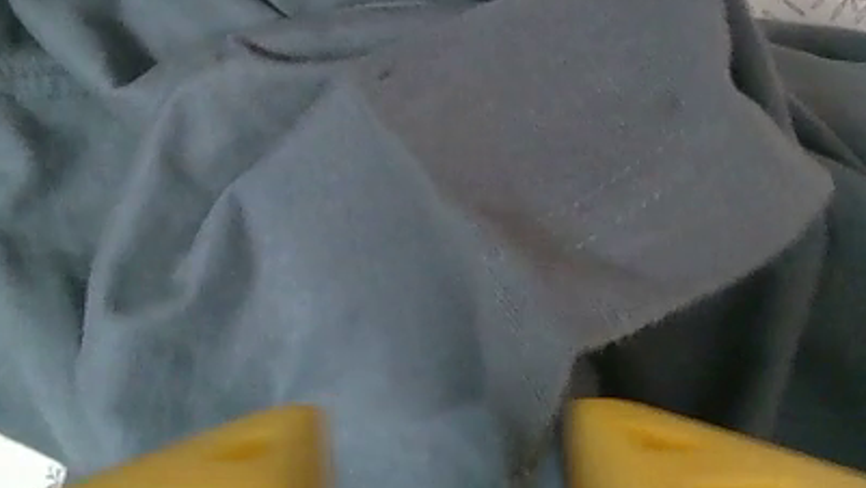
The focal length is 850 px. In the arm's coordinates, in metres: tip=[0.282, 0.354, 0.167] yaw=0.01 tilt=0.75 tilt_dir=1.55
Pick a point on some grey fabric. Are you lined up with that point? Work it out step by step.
Grey fabric: at (214, 130)
Going straight down, the gripper lands at: (432, 410)
Error right in the picture ≈ -0.049 m
Error up in the picture ≈ 0.062 m
Picture right, in the arm's axes = (cos(yaw), sin(yaw)) = (cos(0.01), sin(0.01)) = (1.000, 0.010)
Picture up, in the arm's axes = (-sin(yaw), cos(yaw)) = (-0.010, 1.000)
Move = error right × picture right + error up × picture up = -0.049 × (1.000, 0.010) + 0.062 × (-0.010, 1.000) = (-0.050, 0.062) m
Target = tip + move = (0.282, 0.354) + (-0.050, 0.062) = (0.232, 0.416) m
Length of the move = √((-0.050)² + 0.062²) = 0.080 m
Lined up (within 0.02 m)? 0.080 ≥ 0.02, so no
